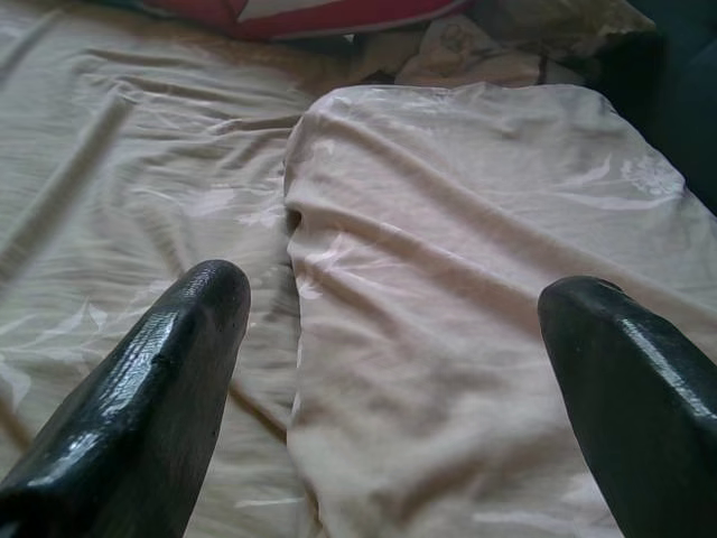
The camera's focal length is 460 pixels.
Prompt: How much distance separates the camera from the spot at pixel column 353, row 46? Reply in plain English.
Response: Its depth is about 76.0cm.

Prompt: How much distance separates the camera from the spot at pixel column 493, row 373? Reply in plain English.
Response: Its depth is about 25.9cm.

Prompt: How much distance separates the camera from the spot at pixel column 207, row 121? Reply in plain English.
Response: Its depth is about 59.2cm.

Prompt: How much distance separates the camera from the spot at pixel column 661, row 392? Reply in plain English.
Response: Its depth is about 6.4cm.

